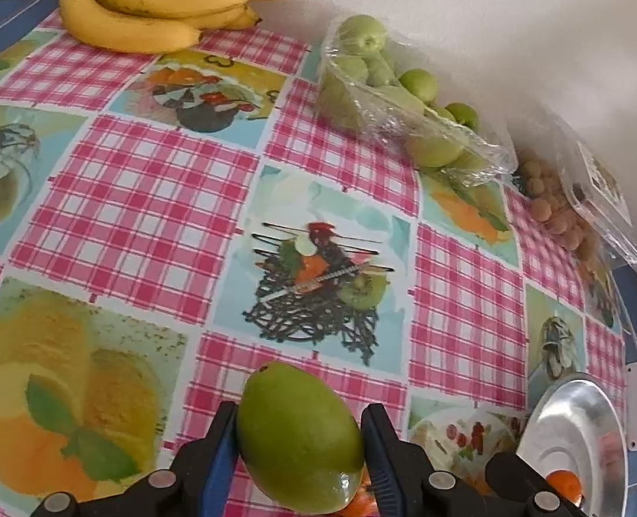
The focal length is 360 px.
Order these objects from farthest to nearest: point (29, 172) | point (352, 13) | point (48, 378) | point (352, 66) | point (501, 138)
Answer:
1. point (352, 13)
2. point (501, 138)
3. point (352, 66)
4. point (29, 172)
5. point (48, 378)

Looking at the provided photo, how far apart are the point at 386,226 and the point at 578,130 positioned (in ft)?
1.15

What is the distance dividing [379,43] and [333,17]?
85mm

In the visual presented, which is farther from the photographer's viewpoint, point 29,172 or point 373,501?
point 29,172

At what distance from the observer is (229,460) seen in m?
0.09

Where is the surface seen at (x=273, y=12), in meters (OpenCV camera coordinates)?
(-0.043, -0.268, 0.322)

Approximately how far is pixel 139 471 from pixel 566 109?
0.54m

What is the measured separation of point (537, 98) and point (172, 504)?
49.0 cm

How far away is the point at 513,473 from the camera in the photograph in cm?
12.2

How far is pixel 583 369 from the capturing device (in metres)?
0.29

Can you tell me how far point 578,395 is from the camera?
0.808 ft

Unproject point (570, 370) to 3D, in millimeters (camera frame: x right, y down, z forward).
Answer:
(254, 98, 284)

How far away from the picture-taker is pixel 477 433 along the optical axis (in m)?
0.21

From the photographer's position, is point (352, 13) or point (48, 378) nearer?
point (48, 378)

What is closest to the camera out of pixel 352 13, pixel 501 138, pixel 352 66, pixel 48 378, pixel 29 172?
pixel 48 378

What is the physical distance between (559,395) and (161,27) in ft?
1.48

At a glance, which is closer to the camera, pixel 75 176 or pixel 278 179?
pixel 75 176

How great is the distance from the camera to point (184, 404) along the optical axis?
0.16 meters

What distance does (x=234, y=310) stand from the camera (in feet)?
0.62

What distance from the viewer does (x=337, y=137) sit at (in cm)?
28.4

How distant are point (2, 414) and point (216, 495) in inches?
5.54

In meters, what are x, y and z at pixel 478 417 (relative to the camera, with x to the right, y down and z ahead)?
(0.114, 0.106, 0.218)

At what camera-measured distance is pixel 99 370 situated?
5.82 inches
